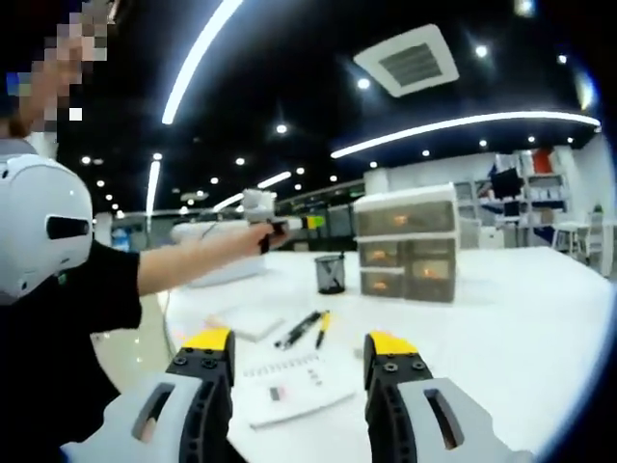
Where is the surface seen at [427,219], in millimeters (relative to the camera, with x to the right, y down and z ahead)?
(238, -37, 336)

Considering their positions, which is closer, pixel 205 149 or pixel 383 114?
pixel 383 114

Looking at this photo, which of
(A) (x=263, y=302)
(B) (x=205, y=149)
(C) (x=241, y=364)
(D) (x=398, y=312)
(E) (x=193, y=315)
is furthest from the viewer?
(B) (x=205, y=149)

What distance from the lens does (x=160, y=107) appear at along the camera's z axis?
1.855 meters

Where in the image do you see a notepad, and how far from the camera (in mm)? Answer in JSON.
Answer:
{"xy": [293, 381], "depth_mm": 184}

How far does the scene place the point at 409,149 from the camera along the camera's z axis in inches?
163.90

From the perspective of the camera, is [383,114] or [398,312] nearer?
[398,312]

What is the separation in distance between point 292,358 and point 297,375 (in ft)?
0.179

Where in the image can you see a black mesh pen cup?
(330, 273)

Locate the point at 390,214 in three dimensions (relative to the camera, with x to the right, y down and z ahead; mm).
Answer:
(182, -49, 391)

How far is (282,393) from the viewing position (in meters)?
0.165

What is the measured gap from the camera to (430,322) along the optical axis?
0.901ft

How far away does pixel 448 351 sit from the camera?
0.603 feet

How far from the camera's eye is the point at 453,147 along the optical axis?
366.0cm

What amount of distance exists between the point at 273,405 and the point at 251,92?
296.0 cm

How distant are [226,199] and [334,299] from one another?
5.471 metres

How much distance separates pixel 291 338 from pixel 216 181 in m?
5.641

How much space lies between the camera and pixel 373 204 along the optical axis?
41.8cm

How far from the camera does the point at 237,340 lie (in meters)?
0.303
